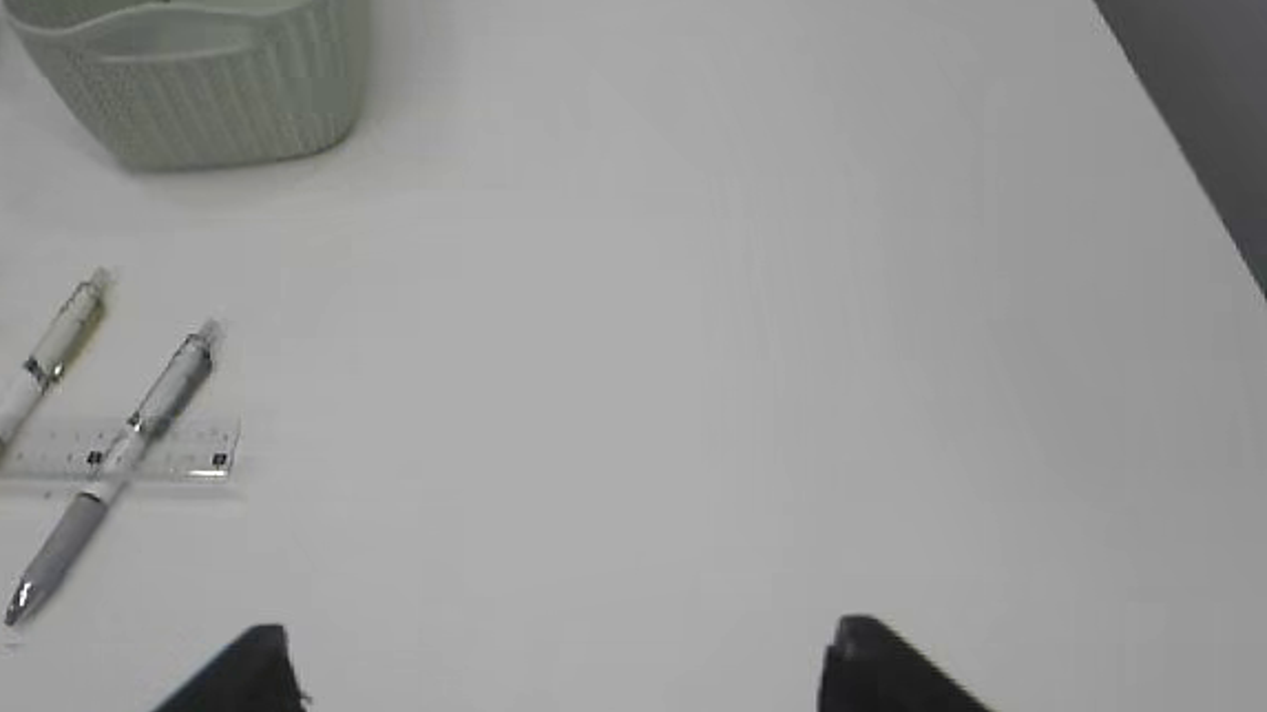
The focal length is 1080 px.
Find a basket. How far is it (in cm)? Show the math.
Location: (195, 36)
Opposite edges: (29, 54), (368, 54)
Size in pixels = 368 - 29 = 339 px
Real size ~ 14.4 cm
Distance from the camera = focal length * real size / size in pixels = 1080 * 14.4 / 339 = 45.9 cm
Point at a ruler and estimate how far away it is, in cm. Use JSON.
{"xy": [54, 456], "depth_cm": 43.3}
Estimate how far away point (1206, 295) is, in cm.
46.3
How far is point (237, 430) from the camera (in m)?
0.45
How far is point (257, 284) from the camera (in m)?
0.49
